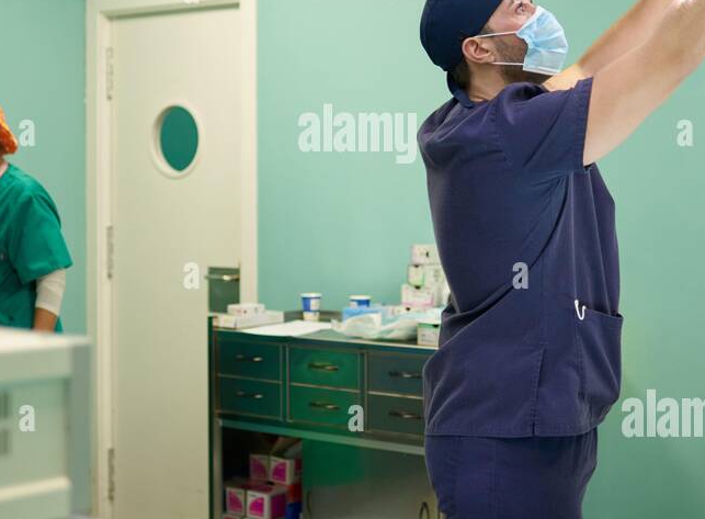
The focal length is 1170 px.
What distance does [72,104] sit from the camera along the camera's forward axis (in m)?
4.81

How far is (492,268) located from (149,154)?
3.08m

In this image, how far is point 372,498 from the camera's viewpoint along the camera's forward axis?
404 centimetres

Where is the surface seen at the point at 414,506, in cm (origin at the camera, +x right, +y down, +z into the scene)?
(21, 81, 394)

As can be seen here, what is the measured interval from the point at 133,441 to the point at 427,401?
301cm

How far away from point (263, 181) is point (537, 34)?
2.48 meters

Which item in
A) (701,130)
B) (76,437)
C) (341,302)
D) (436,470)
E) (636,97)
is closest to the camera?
(76,437)

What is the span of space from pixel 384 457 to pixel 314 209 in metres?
0.92

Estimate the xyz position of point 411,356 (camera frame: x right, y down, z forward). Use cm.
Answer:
(18, 29, 354)

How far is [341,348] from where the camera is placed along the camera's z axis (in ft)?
12.1

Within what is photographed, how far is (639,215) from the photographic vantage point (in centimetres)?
362

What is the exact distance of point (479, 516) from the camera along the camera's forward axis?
6.13 ft

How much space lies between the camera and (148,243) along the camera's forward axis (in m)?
4.77

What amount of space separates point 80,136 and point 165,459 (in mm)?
1360

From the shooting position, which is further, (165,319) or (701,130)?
(165,319)

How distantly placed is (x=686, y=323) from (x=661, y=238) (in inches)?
10.4

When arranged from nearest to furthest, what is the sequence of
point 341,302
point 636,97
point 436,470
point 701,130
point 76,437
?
point 76,437, point 636,97, point 436,470, point 701,130, point 341,302

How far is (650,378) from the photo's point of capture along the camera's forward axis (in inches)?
142

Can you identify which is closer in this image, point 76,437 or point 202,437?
point 76,437

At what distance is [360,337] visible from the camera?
145 inches

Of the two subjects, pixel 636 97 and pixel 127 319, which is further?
pixel 127 319

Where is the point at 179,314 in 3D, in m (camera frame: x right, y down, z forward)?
(-0.68, 0.21, 4.66)

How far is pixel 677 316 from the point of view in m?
3.56
